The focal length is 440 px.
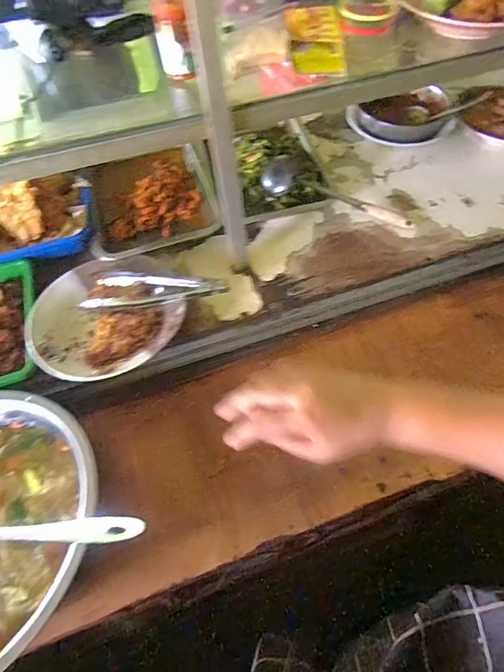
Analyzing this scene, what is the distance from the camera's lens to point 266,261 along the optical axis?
685 millimetres

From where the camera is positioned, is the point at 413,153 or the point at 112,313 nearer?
the point at 112,313

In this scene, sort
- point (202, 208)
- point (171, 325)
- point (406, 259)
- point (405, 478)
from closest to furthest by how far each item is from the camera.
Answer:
point (405, 478), point (171, 325), point (406, 259), point (202, 208)

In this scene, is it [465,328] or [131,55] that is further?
[465,328]

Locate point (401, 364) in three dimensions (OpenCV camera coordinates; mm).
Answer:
(216, 41, 623)

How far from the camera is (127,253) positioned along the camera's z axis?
682 millimetres

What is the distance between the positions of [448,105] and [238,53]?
1.595ft

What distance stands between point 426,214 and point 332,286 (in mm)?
222

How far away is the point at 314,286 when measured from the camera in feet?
2.124

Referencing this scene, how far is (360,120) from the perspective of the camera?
0.797m

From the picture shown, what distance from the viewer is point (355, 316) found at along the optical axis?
653 millimetres

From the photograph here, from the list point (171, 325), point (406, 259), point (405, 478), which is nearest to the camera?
point (405, 478)

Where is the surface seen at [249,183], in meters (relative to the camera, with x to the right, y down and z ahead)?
(-0.003, -0.259, 0.729)

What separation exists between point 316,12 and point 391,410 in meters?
0.458

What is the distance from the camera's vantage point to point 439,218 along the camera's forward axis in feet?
2.298

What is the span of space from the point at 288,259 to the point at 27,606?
52.8cm

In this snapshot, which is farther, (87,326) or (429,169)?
(429,169)

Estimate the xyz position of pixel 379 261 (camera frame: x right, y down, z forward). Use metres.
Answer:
(0.201, -0.118, 0.669)

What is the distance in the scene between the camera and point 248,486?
1.824 ft

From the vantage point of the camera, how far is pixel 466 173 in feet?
2.420

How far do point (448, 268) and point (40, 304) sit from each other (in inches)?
23.87

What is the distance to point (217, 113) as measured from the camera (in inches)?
18.46

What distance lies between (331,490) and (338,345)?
0.642 feet
